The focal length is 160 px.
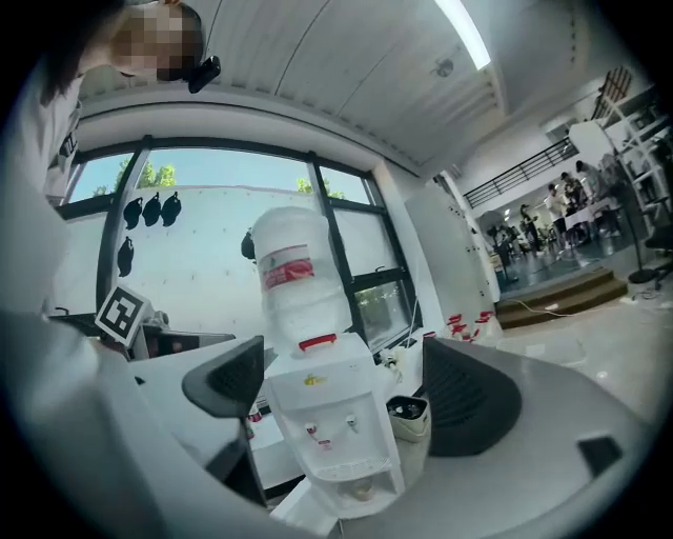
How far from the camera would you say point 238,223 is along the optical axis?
104.8 cm

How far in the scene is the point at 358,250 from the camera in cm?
156.1

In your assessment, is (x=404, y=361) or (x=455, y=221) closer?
(x=404, y=361)

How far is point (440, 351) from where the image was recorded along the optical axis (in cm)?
6.4

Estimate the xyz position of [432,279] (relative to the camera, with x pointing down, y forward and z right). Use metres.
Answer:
(0.137, 1.617, 1.009)

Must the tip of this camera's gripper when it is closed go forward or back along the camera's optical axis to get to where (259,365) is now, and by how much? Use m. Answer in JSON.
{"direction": "back", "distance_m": 0.031}

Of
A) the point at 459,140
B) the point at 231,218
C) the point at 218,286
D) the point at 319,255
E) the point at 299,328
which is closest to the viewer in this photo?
the point at 299,328

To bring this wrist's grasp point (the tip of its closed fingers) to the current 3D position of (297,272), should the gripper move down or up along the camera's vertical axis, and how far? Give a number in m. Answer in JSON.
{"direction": "up", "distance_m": 0.039}

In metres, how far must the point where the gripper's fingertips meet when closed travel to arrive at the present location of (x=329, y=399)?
0.364

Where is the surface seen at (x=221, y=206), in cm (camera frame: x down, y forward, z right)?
(-45.9, 100.3, -91.5)

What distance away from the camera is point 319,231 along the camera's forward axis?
51.5 cm

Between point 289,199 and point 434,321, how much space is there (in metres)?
1.988

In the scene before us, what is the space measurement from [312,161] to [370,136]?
0.980 metres

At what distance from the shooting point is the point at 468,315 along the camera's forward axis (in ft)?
4.175

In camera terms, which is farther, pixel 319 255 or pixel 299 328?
pixel 319 255

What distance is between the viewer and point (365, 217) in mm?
1802

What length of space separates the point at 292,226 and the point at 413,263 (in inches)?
65.13

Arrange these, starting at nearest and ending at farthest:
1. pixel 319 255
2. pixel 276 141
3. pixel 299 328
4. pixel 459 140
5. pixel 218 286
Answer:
1. pixel 299 328
2. pixel 319 255
3. pixel 218 286
4. pixel 276 141
5. pixel 459 140

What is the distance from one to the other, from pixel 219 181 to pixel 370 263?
158.0cm

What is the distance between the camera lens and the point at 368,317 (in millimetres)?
1477

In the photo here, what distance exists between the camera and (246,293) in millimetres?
961

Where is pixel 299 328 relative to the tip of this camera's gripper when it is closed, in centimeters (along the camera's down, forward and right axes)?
(11.6, 30.4, -10.8)

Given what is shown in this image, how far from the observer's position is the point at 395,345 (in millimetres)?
1412

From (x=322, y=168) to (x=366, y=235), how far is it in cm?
99.6

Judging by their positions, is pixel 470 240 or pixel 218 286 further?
pixel 470 240

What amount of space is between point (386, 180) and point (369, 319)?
178.1cm

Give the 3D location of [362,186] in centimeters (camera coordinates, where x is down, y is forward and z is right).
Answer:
(-114.8, 212.6, 29.8)
